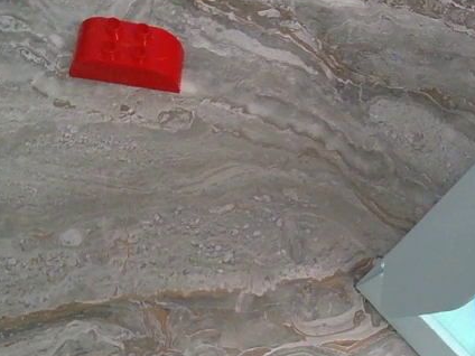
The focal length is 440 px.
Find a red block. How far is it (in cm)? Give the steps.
Position in the image: (120, 52)
Edge pixels: (77, 45), (183, 61)
Span in the image = √((183 − 77)² + (61 − 45)²) = 107 px
True span ≈ 6.0 cm
Depth = focal length × true span ÷ span in the image = 440 × 6.0 ÷ 107 = 24.7 cm
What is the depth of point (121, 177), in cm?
25.0
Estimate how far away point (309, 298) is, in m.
0.258
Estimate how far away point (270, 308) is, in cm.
25.0
